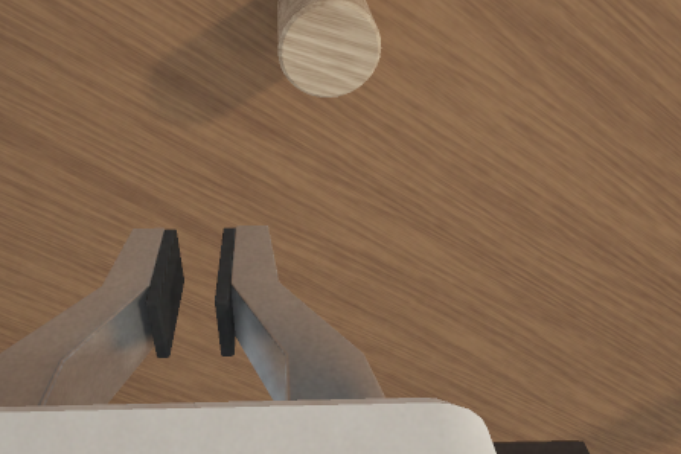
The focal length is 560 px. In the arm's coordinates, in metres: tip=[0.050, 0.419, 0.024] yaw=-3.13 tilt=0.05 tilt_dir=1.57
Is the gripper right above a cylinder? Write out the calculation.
Cylinder: at (326, 32)
Spot straight below the gripper: (235, 36)
Error right in the picture ≈ 0.031 m
Error up in the picture ≈ 0.016 m
Picture right, in the arm's axes = (cos(yaw), sin(yaw)) = (cos(-3.13), sin(-3.13)) = (-1.000, -0.012)
Picture up, in the arm's axes = (-sin(yaw), cos(yaw)) = (0.012, -1.000)
Move = error right × picture right + error up × picture up = 0.031 × (-1.000, -0.012) + 0.016 × (0.012, -1.000) = (-0.031, -0.016) m
New position = tip + move = (0.050, 0.419) + (-0.031, -0.016) = (0.019, 0.403) m
Distance to move = √((-0.031)² + (-0.016)²) = 0.035 m
Lined up (within 0.02 m)? 0.035 ≥ 0.02, so no
